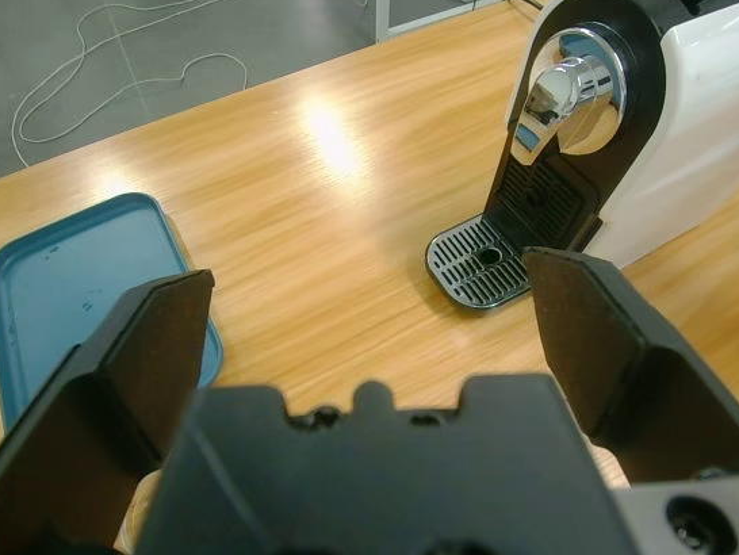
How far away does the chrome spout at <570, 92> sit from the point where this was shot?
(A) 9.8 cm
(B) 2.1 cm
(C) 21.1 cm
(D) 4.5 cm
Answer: C
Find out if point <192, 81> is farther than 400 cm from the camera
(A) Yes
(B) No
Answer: B
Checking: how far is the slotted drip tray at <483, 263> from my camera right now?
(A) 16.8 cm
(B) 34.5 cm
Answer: B
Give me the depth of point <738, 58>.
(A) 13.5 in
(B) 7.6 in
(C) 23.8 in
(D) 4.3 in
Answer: B
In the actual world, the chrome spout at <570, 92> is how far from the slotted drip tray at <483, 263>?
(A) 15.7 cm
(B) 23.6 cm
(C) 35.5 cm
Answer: A
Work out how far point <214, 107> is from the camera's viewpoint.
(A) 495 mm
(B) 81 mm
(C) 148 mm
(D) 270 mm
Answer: A
